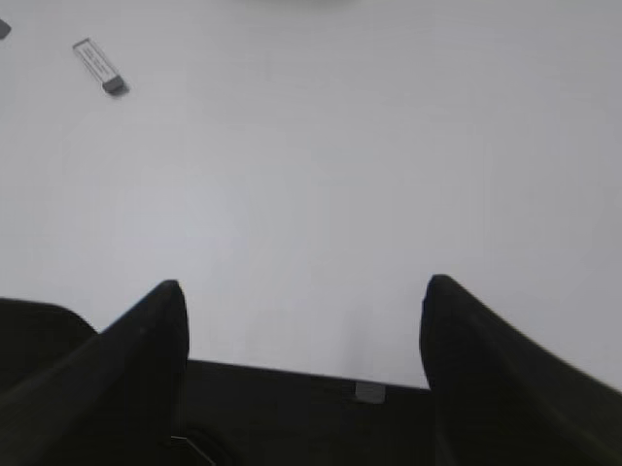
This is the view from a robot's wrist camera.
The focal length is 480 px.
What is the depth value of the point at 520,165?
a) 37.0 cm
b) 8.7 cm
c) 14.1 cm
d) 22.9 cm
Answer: a) 37.0 cm
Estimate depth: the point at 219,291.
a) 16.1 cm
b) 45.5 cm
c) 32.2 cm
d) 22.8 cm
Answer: c) 32.2 cm
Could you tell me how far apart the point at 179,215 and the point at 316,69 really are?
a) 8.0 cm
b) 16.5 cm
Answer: b) 16.5 cm
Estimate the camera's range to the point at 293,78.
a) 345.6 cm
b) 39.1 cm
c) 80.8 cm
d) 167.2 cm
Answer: b) 39.1 cm
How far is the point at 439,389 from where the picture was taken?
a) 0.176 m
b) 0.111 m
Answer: b) 0.111 m
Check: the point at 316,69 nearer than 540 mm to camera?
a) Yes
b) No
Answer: a) Yes
